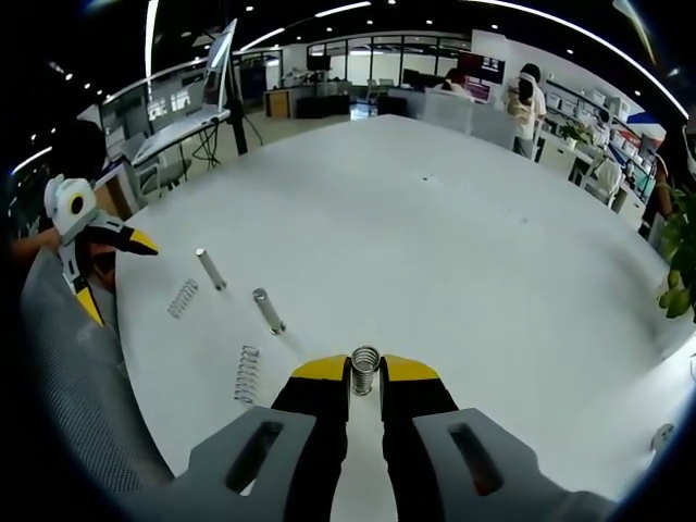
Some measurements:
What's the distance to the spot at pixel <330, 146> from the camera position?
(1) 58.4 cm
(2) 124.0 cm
(1) 58.4 cm
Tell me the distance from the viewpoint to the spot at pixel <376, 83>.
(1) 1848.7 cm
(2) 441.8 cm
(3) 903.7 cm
(2) 441.8 cm
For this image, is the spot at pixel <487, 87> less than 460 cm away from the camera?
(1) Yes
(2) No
(1) Yes
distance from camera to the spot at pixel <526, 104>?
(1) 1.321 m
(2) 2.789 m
(1) 1.321 m
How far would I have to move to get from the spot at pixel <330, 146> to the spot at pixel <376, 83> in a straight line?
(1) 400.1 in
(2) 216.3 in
(2) 216.3 in
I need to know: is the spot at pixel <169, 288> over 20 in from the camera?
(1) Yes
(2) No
(2) No
